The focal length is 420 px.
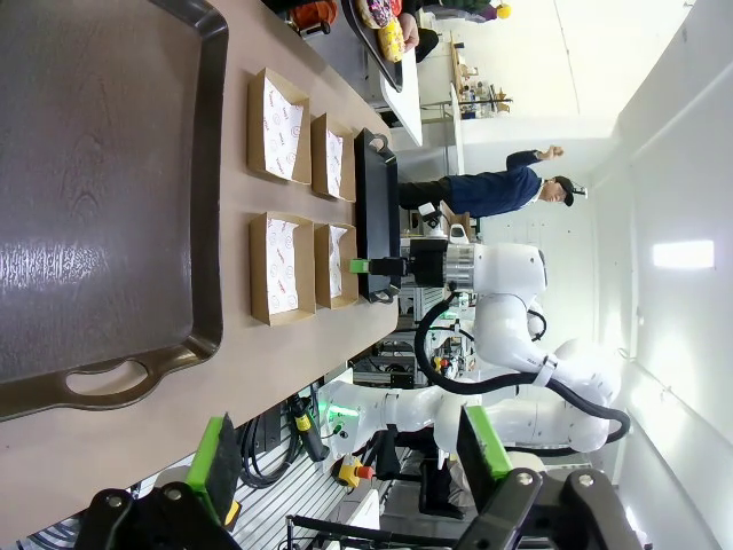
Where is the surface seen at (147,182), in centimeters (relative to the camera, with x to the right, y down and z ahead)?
(-20.1, -9.0, 33.8)

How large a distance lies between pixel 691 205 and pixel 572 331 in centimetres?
277.9

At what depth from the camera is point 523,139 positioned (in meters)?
3.67

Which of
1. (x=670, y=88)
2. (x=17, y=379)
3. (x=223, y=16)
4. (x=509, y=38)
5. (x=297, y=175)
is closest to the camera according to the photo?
(x=17, y=379)

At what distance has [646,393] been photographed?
2.81m

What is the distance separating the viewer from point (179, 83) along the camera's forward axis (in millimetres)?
367

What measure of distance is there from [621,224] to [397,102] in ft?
10.57

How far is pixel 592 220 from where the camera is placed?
4.39 m

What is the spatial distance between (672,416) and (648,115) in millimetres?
2236

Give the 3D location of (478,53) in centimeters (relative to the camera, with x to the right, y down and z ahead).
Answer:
(125.2, -253.1, 403.1)

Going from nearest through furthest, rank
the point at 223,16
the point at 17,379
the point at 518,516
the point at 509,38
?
1. the point at 518,516
2. the point at 17,379
3. the point at 223,16
4. the point at 509,38

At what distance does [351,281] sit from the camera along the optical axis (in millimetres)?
827

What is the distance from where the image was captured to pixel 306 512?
0.92 metres

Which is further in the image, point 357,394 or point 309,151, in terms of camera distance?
point 357,394

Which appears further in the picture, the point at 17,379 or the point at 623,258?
the point at 623,258

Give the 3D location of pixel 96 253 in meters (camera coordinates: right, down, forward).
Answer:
(-0.218, -0.022, 0.287)

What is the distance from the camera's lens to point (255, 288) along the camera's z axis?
0.51 m

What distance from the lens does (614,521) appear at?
0.07m

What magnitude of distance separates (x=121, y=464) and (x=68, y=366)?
0.11 metres

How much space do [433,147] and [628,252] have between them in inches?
84.84

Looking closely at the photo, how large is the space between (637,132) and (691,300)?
1502 mm

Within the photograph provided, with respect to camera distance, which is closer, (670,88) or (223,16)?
(223,16)

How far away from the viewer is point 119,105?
0.30 m
